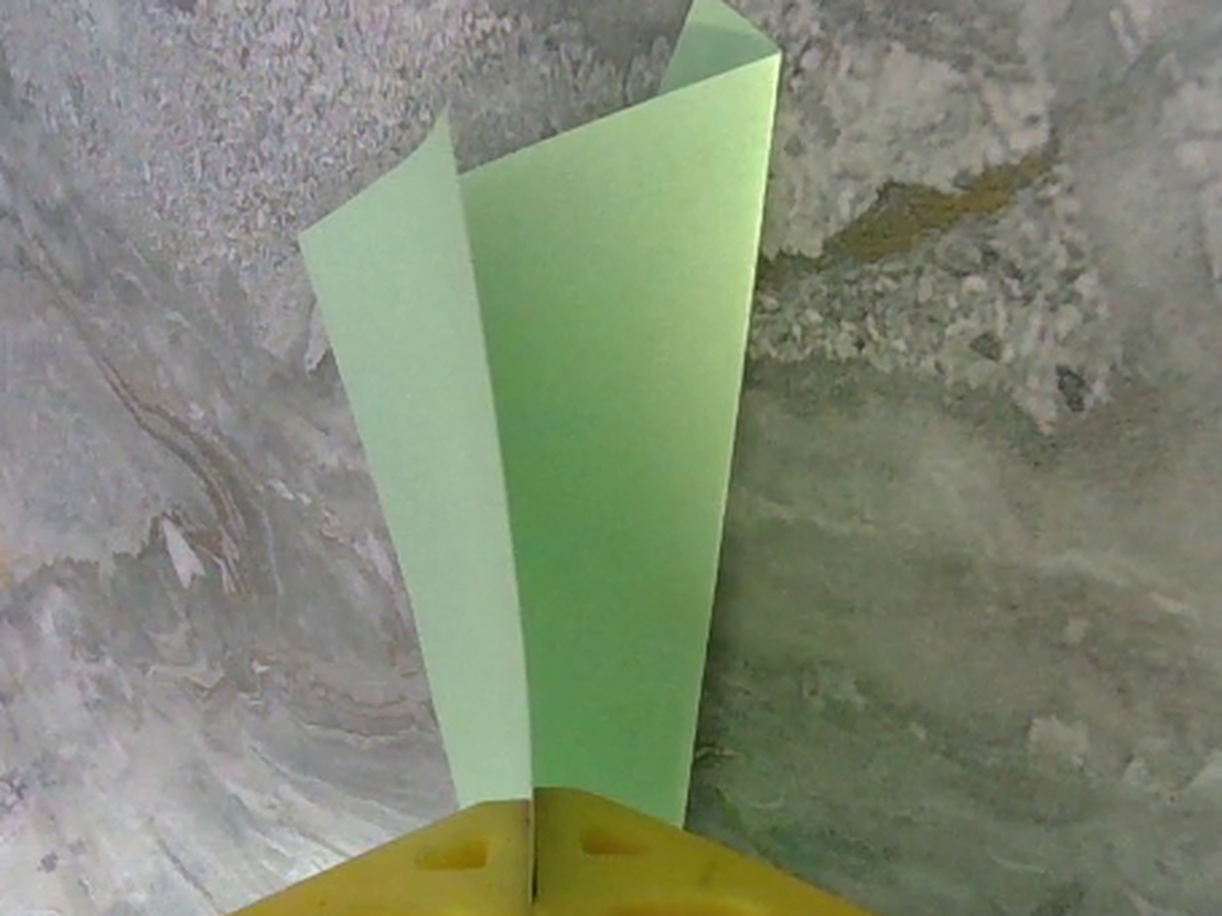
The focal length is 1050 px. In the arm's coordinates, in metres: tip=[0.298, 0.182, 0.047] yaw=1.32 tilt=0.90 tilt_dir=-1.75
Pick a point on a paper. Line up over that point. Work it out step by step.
Paper: at (538, 315)
Where the gripper would land: (770, 692)
Error right in the picture ≈ -0.023 m
Error up in the picture ≈ 0.038 m
Picture right, in the arm's axes = (cos(yaw), sin(yaw)) = (cos(1.32), sin(1.32)) = (0.248, 0.969)
Picture up, in the arm's axes = (-sin(yaw), cos(yaw)) = (-0.969, 0.248)
Move = error right * picture right + error up * picture up = -0.023 * (0.248, 0.969) + 0.038 * (-0.969, 0.248) = (-0.043, -0.013) m
Goal = tip + move = (0.298, 0.182) + (-0.043, -0.013) = (0.255, 0.169) m
Distance to move = sqrt((-0.043)^2 + (-0.013)^2) = 0.045 m
Lined up already (within 0.02 m)? 0.045 >= 0.02, so no
